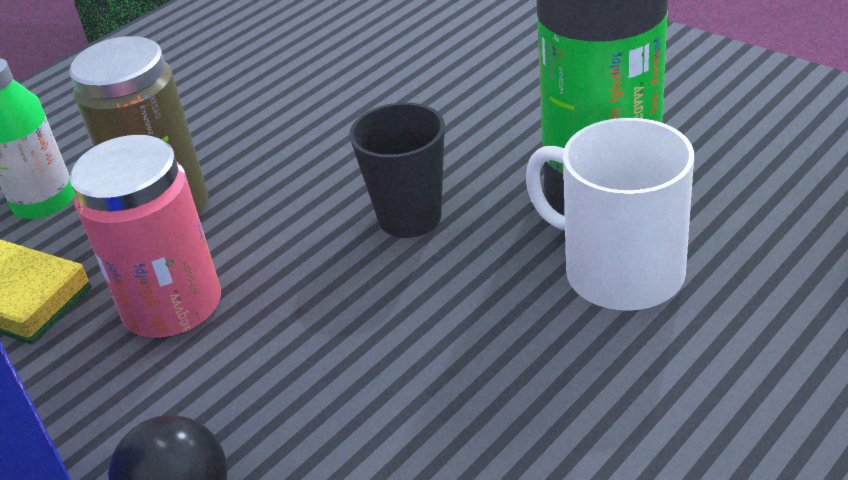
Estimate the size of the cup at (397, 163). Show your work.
Actual size: about 10.0 cm
Endpoints: (397, 103), (397, 236)
Size in pixels = 236 - 103 = 133 px
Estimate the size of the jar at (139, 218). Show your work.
Actual size: about 14.1 cm
Endpoints: (113, 139), (178, 334)
Size in pixels = sqrt((178 - 113)^2 + (334 - 139)^2) = 206 px
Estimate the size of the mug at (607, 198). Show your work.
Actual size: about 12.7 cm
Endpoints: (600, 305), (613, 119)
Size in pixels = sqrt((613 - 600)^2 + (305 - 119)^2) = 186 px
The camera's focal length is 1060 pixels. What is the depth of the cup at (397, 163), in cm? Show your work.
Distance from the camera = focal length * actual size / size in pixels = 1060 * 10.0 / 133 = 79.7 cm
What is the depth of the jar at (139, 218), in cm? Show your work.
Distance from the camera = focal length * actual size / size in pixels = 1060 * 14.1 / 206 = 72.6 cm
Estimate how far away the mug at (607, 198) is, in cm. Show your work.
Distance from the camera = focal length * actual size / size in pixels = 1060 * 12.7 / 186 = 72.4 cm
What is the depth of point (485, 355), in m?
0.699
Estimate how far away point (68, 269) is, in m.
0.775
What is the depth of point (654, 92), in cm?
73.0
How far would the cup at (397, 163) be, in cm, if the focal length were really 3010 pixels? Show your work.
Distance from the camera = focal length * actual size / size in pixels = 3010 * 10.0 / 133 = 226.3 cm
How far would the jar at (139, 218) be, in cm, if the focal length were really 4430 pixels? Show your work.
Distance from the camera = focal length * actual size / size in pixels = 4430 * 14.1 / 206 = 303.2 cm
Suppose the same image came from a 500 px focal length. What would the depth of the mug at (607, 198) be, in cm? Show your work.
Distance from the camera = focal length * actual size / size in pixels = 500 * 12.7 / 186 = 34.1 cm
